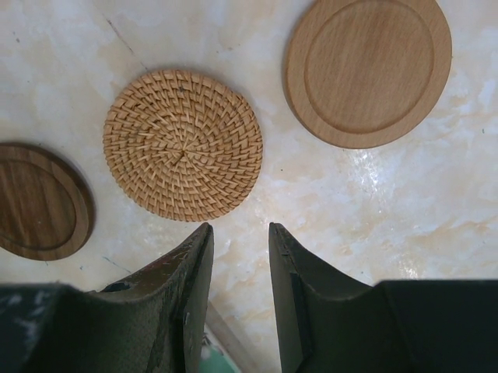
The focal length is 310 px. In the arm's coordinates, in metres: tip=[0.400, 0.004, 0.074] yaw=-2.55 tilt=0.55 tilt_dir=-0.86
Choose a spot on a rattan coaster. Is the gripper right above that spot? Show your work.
Rattan coaster: at (184, 141)
Going straight down, the gripper lands at: (248, 193)
Gap right in the image ≈ -0.040 m
Gap up in the image ≈ 0.034 m
Image right, in the arm's axes = (cos(yaw), sin(yaw)) = (cos(-2.55), sin(-2.55)) = (-0.830, -0.558)
Image up, in the arm's axes = (-sin(yaw), cos(yaw)) = (0.558, -0.830)
Move = gap right × image right + gap up × image up = -0.040 × (-0.830, -0.558) + 0.034 × (0.558, -0.830) = (0.052, -0.006) m
Goal = tip + move = (0.400, 0.004) + (0.052, -0.006) = (0.452, -0.002) m
Length of the move = √(0.052² + (-0.006)²) = 0.052 m
Lined up (within 0.02 m)? 0.052 ≥ 0.02, so no
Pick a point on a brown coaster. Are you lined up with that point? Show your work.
Brown coaster: at (369, 62)
Going straight down, the gripper lands at: (248, 193)
Gap right in the image ≈ 0.066 m
Gap up in the image ≈ 0.080 m
Image right, in the arm's axes = (cos(yaw), sin(yaw)) = (cos(-2.55), sin(-2.55)) = (-0.830, -0.558)
Image up, in the arm's axes = (-sin(yaw), cos(yaw)) = (0.558, -0.830)
Move = gap right × image right + gap up × image up = 0.066 × (-0.830, -0.558) + 0.080 × (0.558, -0.830) = (-0.010, -0.103) m
Goal = tip + move = (0.400, 0.004) + (-0.010, -0.103) = (0.390, -0.099) m
Length of the move = √((-0.010)² + (-0.103)²) = 0.103 m
Lined up (within 0.02 m)? 0.103 ≥ 0.02, so no
